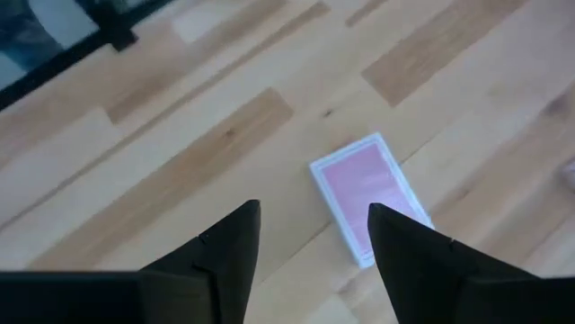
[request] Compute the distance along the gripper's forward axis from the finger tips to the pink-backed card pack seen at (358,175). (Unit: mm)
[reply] 145
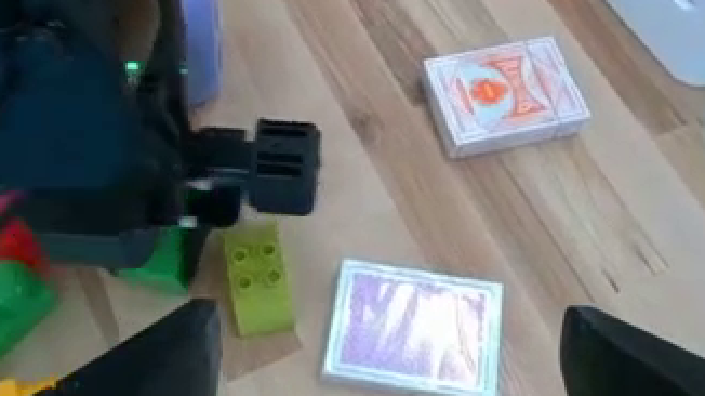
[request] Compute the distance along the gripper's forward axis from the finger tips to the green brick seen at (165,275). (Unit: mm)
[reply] 247
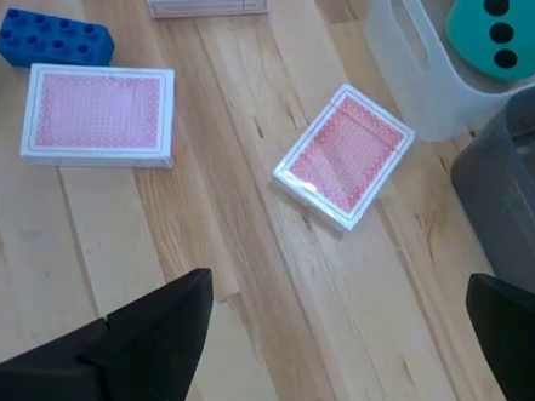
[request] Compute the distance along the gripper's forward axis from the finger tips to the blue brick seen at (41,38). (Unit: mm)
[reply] 192
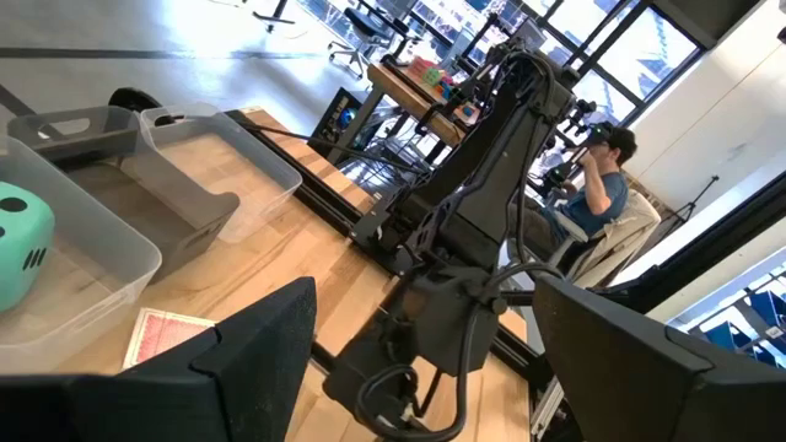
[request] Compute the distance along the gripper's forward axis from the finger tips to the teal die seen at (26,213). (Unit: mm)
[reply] 200
